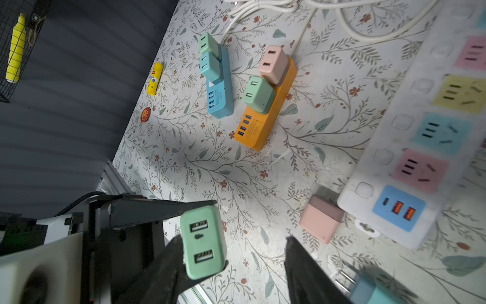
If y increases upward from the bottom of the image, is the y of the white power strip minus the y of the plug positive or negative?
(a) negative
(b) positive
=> (b)
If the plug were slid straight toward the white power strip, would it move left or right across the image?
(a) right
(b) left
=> (a)
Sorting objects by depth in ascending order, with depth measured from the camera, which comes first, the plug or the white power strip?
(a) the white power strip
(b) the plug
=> (b)
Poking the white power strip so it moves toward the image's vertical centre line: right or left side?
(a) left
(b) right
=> (b)
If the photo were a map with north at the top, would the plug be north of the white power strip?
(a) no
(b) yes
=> (a)
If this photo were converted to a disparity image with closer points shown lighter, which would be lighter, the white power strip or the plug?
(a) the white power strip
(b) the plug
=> (b)
